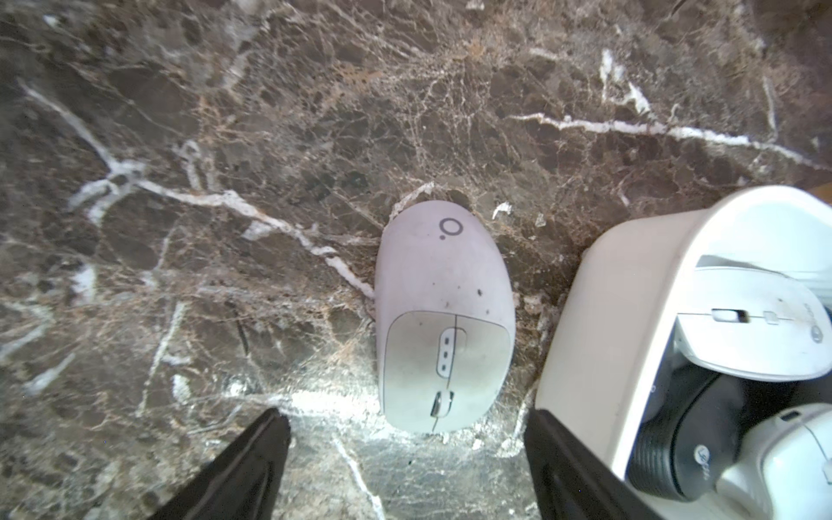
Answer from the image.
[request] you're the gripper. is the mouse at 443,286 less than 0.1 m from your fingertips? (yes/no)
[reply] yes
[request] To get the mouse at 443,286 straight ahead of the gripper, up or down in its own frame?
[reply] up
